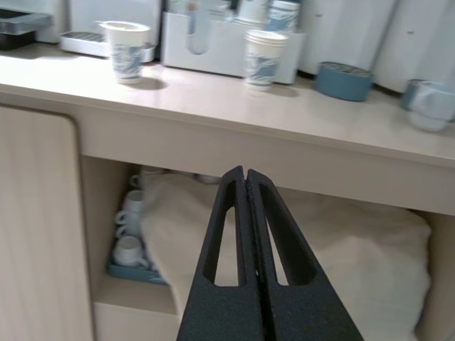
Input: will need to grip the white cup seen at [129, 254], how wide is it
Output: roughly 75 millimeters
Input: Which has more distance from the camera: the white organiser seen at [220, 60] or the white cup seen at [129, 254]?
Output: the white cup
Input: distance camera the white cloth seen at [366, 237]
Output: roughly 804 millimeters
